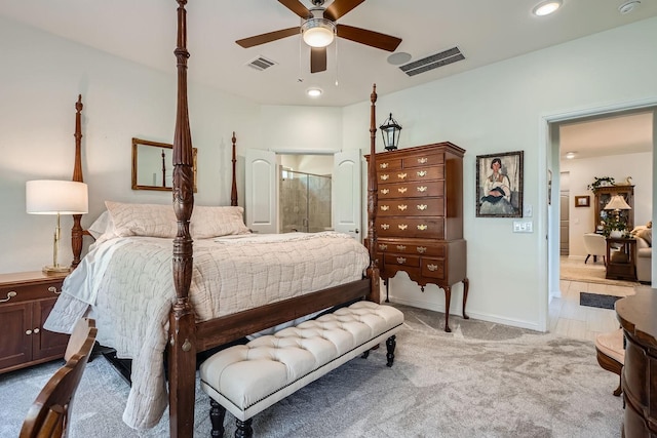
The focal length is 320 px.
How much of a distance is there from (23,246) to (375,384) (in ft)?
10.3

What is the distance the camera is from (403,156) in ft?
12.2

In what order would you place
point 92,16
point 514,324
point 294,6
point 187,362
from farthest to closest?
point 514,324 > point 92,16 > point 294,6 > point 187,362

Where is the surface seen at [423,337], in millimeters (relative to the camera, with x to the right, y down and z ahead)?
(918, 1151, 3123)

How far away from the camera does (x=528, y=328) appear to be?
336cm

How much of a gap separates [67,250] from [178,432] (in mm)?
2338

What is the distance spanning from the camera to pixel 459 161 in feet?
12.2

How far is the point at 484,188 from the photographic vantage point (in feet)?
11.9

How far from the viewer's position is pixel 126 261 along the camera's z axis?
2059 mm

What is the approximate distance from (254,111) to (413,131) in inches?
88.3

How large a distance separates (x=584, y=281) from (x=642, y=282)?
79cm

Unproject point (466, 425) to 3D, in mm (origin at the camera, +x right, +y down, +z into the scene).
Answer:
(778, 1162, 1820)

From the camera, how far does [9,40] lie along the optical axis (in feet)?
8.91

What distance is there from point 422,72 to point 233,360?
357 centimetres

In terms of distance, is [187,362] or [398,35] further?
[398,35]

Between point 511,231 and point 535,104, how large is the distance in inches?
52.5

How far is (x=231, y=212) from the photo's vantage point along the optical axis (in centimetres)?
379

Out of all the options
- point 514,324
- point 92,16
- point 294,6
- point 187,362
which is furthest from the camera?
point 514,324

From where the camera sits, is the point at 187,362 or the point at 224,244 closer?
the point at 187,362

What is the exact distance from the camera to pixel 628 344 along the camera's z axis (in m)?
1.13

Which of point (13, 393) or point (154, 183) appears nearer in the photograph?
point (13, 393)

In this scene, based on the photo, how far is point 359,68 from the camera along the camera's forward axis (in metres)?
3.61

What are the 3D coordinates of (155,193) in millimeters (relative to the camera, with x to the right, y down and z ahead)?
(-1947, -289, 3639)
